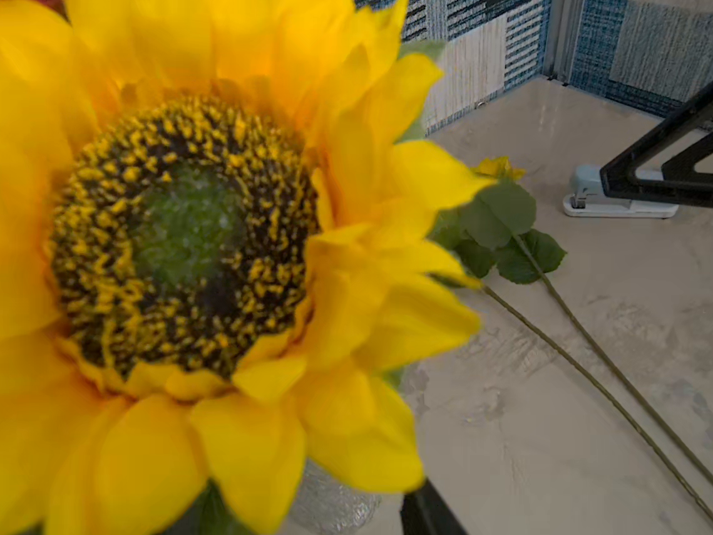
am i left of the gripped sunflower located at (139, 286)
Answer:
No
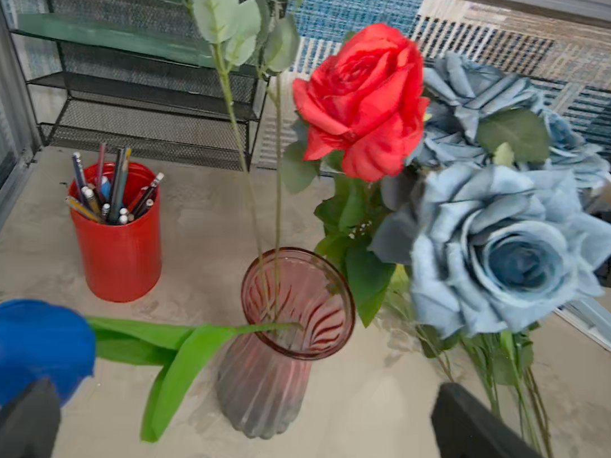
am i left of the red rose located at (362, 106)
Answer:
Yes
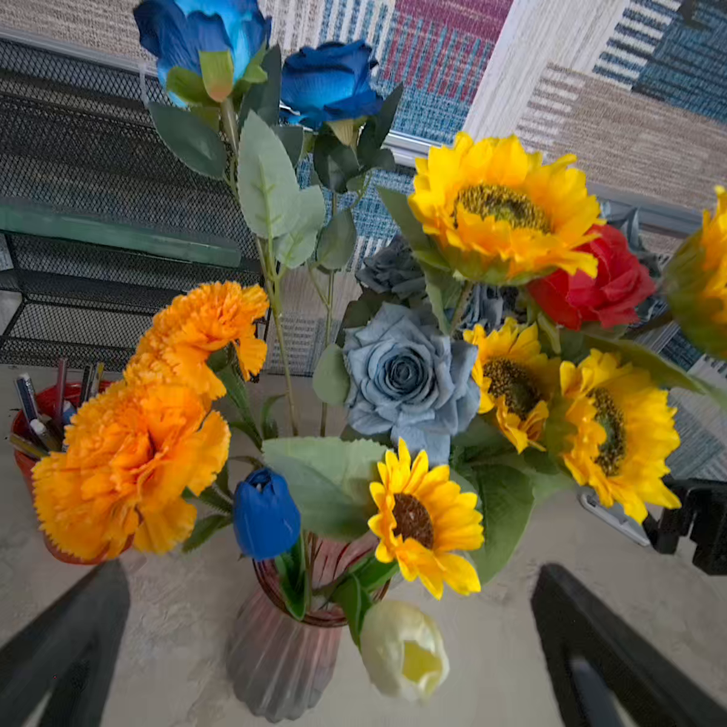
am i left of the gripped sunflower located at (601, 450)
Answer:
Yes
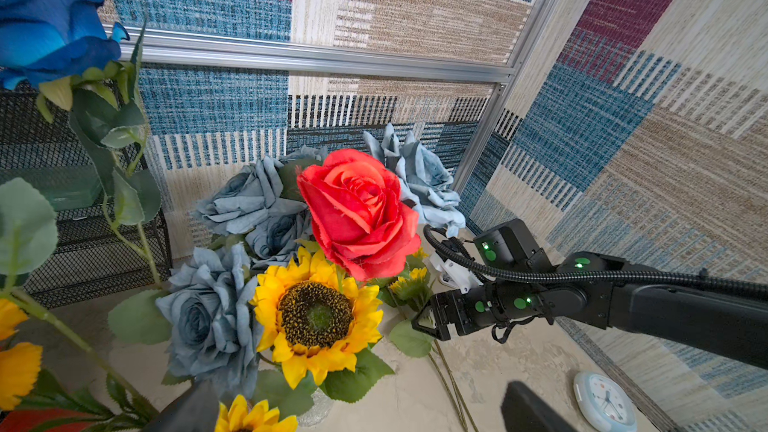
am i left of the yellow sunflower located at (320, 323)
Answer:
No
